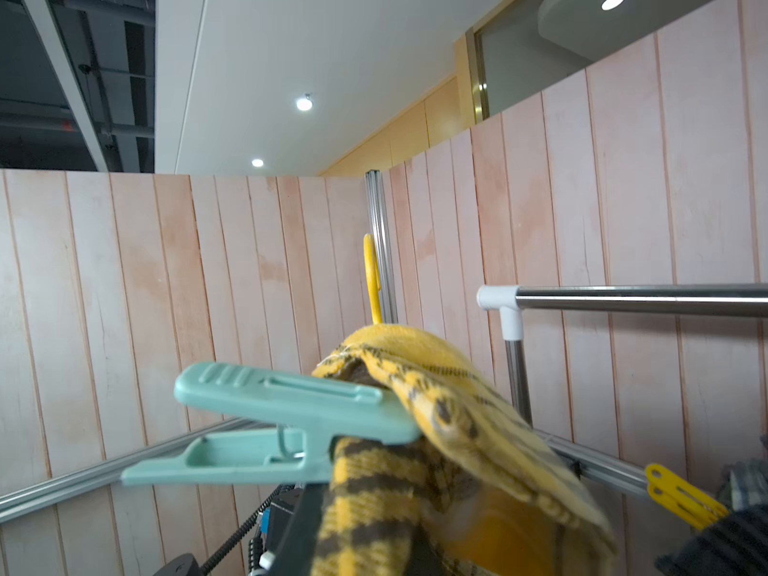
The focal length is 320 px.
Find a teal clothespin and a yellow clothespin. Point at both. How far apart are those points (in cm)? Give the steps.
Teal clothespin: pixel (331, 409), depth ≈ 7.1 cm
Yellow clothespin: pixel (670, 490), depth ≈ 19.8 cm
Difference across the image ≈ 21.9 cm
Depth difference = 19.8 − 7.1 = 12.7 cm
Distance = √(difference across the image² + depth difference²) = √(21.9² + 12.7²) = 25.3 cm
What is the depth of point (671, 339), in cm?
44.7
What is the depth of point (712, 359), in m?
0.41
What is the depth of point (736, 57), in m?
0.37
